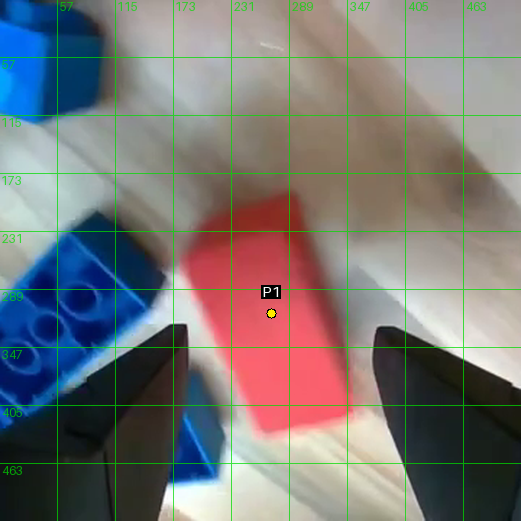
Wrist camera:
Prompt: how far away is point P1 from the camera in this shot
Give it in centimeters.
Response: 11.8

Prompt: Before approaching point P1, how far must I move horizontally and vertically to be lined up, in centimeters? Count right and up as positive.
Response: [-0.3, +0.3]

